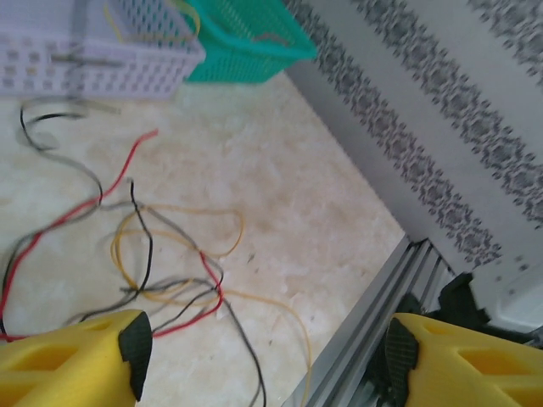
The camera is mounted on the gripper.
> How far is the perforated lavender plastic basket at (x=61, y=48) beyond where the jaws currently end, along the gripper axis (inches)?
8.8 inches
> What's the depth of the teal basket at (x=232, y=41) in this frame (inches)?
15.4 inches
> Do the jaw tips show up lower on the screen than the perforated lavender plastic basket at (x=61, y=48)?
yes
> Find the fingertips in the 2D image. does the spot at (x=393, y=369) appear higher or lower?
lower
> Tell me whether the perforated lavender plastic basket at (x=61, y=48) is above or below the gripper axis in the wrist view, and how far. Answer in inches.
up 2.7 inches
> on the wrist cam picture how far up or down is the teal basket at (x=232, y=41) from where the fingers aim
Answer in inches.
up 2.9 inches
